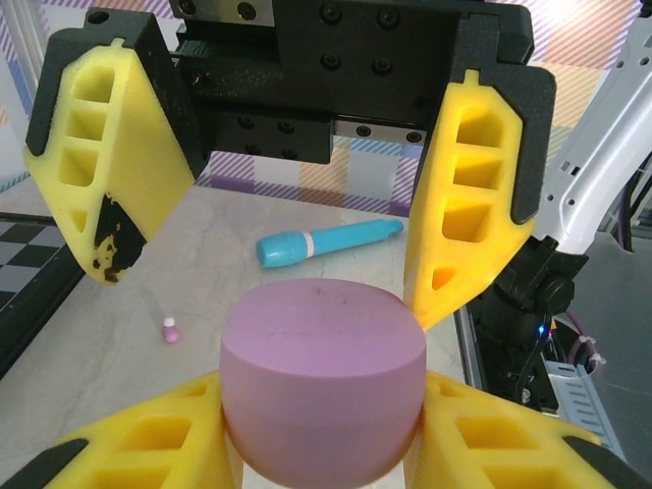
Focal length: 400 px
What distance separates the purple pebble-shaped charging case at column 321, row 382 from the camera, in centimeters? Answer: It's about 5.9 centimeters away.
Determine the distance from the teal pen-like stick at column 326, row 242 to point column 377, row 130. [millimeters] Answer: My estimate is 404 millimeters.
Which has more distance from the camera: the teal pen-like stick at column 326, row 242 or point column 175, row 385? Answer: The teal pen-like stick at column 326, row 242 sits farther back.
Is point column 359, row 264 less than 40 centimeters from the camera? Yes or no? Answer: no
